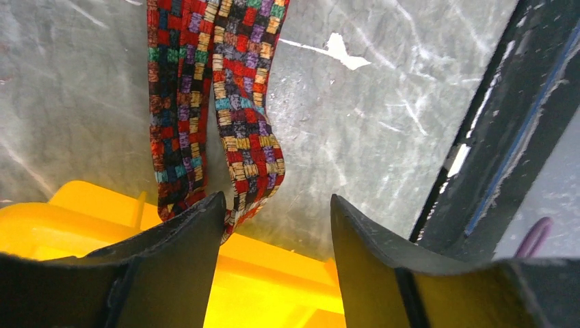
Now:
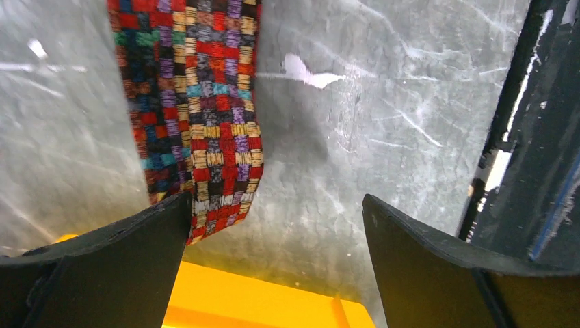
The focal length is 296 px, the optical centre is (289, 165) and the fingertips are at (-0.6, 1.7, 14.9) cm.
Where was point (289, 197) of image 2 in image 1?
[304, 166]
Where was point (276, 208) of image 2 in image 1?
[292, 175]
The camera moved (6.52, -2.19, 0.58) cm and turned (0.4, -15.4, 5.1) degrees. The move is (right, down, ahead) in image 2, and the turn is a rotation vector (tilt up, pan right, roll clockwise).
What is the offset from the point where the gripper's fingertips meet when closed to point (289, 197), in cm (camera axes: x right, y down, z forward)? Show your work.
In image 1: (304, 166)
Lens distortion: small
Without the rotation = (304, 166) rotated by (-0.4, 15.4, -5.1) degrees = (387, 163)
Parallax in x = 387 - 289 = 98 px
Pixels from centre = 387 - 289 = 98 px
Depth = (focal length × move right - pixels from centre × move ahead) / parallax = (296 × 6.52 - 98 × 0.58) / 98 = (1929.92 - 56.84) / 98 = 1873.08 / 98 = 19.1 cm
Right of the camera = (x - centre x) × depth / focal length = (289 - 289) × 19.1 / 296 = 0.0 cm
Down from the camera = (y - centre y) × depth / focal length = (197 - 165) × 19.1 / 296 = 2.1 cm
Offset = (right, down, depth) - fingertips = (0.0, 2.1, 19.1) - (-0.6, 1.7, 14.9) = (0.6, 0.4, 4.2) cm
Between the fingers? no
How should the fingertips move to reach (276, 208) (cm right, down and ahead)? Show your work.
In image 1: (292, 175)
Lens distortion: small
Without the rotation = (292, 175) rotated by (-0.4, 15.4, -5.1) degrees = (375, 174)
Parallax in x = 375 - 276 = 99 px
Pixels from centre = 375 - 289 = 86 px
Depth = (focal length × move right - pixels from centre × move ahead) / parallax = (296 × 6.52 - 86 × 0.58) / 99 = (1929.92 - 49.88) / 99 = 1880.04 / 99 = 19.0 cm
Right of the camera = (x - centre x) × depth / focal length = (276 - 289) × 19.0 / 296 = -0.8 cm
Down from the camera = (y - centre y) × depth / focal length = (208 - 165) × 19.0 / 296 = 2.8 cm
Offset = (right, down, depth) - fingertips = (-0.8, 2.8, 19.0) - (-0.6, 1.7, 14.9) = (-0.2, 1.1, 4.1) cm
Between the fingers? no
